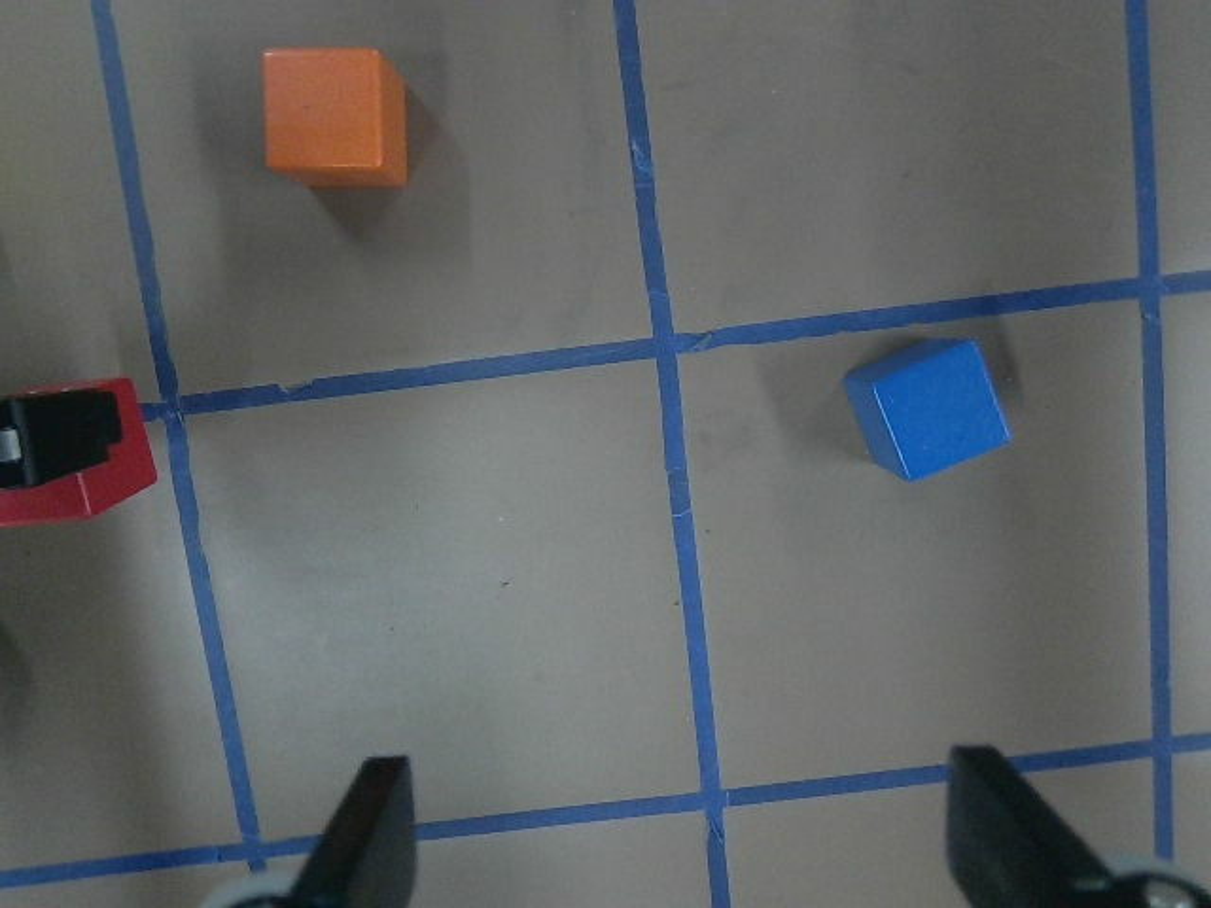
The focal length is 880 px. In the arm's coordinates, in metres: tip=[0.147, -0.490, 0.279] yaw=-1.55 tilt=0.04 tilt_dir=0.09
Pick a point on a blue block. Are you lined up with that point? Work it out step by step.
Blue block: at (928, 407)
Spot straight below the gripper: (636, 526)
Offset right in the picture ≈ 0.127 m
Offset up in the picture ≈ 0.058 m
Picture right, in the arm's axes = (cos(yaw), sin(yaw)) = (cos(-1.55), sin(-1.55)) = (0.021, -1.000)
Picture up, in the arm's axes = (-sin(yaw), cos(yaw)) = (1.000, 0.021)
Move = offset right * picture right + offset up * picture up = 0.127 * (0.021, -1.000) + 0.058 * (1.000, 0.021) = (0.061, -0.126) m
New position = tip + move = (0.147, -0.490) + (0.061, -0.126) = (0.208, -0.616) m
Length of the move = sqrt(0.061^2 + (-0.126)^2) = 0.140 m
Lined up (within 0.02 m)? 0.140 >= 0.02, so no
